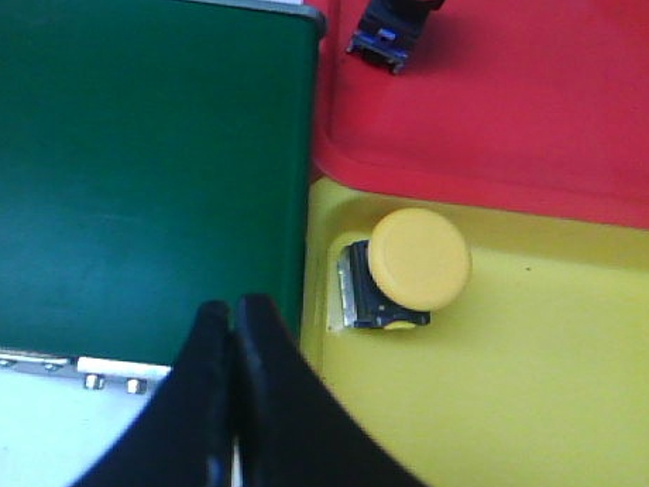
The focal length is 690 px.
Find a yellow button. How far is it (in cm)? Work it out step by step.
Location: (419, 257)
Endpoints: (368, 259), (470, 259)
Apparent size = 470 − 368 = 102 px
Physical size ≈ 3.7 cm
Distance from the camera = focal length × physical size / apparent size = 690 × 3.7 / 102 = 25.0 cm
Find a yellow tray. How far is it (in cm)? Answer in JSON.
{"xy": [535, 403], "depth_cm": 31.4}
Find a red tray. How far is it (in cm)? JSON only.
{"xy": [538, 99], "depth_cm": 37.0}
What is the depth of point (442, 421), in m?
0.31
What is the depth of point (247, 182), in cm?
27.0
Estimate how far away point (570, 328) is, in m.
0.33
